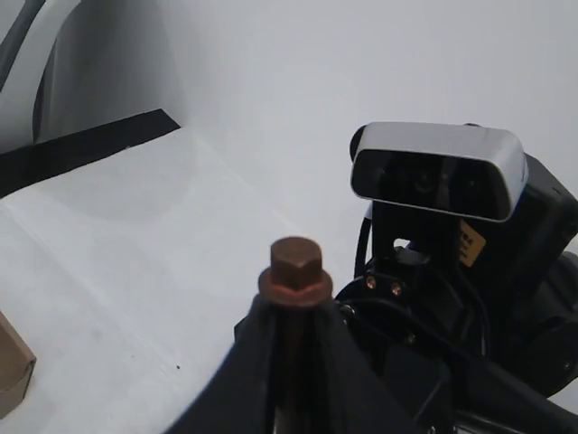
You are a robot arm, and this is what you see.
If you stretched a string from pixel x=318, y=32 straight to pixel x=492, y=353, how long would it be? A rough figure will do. 44 centimetres
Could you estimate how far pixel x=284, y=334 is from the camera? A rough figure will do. 10 centimetres
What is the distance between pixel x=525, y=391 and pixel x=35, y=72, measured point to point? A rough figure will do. 56 centimetres
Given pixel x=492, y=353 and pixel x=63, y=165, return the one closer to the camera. pixel x=492, y=353
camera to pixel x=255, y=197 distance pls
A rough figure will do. 69 centimetres
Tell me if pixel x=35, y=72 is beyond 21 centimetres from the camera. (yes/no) yes
